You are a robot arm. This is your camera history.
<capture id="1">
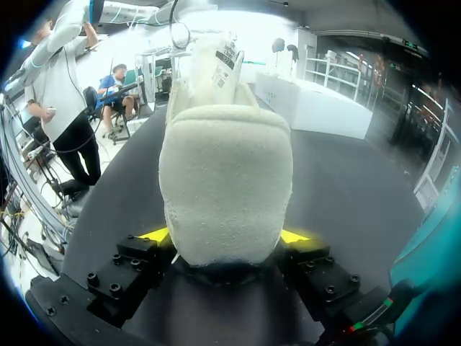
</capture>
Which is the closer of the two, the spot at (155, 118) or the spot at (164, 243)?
spot at (164, 243)
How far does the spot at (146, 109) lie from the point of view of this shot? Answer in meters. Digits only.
1.605
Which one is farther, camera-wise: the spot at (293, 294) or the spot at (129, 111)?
spot at (129, 111)
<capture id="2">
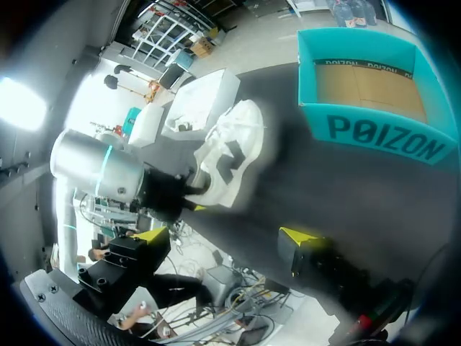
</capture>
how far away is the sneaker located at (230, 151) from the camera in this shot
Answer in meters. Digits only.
0.337
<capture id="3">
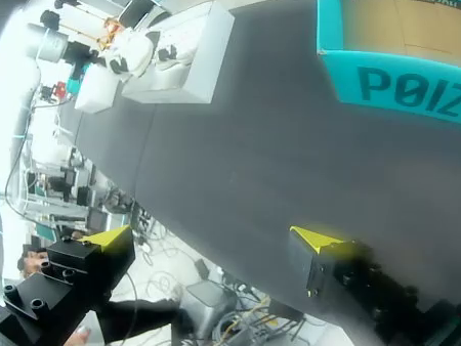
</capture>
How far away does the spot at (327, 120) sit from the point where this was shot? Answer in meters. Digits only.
0.363
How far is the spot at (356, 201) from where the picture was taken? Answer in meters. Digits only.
0.319
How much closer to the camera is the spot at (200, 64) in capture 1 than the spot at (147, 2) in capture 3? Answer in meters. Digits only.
1.051
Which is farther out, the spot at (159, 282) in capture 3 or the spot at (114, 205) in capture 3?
spot at (114, 205) in capture 3
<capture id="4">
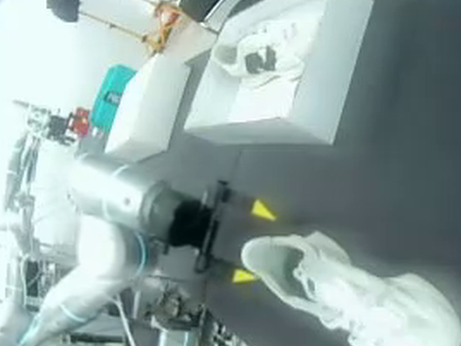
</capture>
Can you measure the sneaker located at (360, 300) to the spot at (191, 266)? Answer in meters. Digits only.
0.579
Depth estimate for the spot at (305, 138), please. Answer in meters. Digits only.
0.566
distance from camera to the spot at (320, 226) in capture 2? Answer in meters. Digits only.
0.294
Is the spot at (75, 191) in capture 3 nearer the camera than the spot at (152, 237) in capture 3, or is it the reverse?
spot at (152, 237) in capture 3
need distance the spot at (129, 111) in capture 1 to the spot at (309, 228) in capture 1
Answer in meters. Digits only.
2.631
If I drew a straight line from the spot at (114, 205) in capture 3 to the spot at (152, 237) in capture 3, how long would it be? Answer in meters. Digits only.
0.612
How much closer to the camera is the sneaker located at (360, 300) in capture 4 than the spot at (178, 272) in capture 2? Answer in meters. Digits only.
1.447
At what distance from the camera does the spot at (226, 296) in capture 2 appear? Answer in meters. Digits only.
0.936
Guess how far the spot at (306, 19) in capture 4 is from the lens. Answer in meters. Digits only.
0.621
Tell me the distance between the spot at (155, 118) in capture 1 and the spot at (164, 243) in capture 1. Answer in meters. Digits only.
0.380
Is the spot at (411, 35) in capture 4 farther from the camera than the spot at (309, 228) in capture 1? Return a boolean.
true
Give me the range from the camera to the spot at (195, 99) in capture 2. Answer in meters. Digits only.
0.641
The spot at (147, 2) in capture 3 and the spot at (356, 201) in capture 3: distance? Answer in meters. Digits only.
1.748
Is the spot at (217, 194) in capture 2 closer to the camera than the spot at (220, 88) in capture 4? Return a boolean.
true
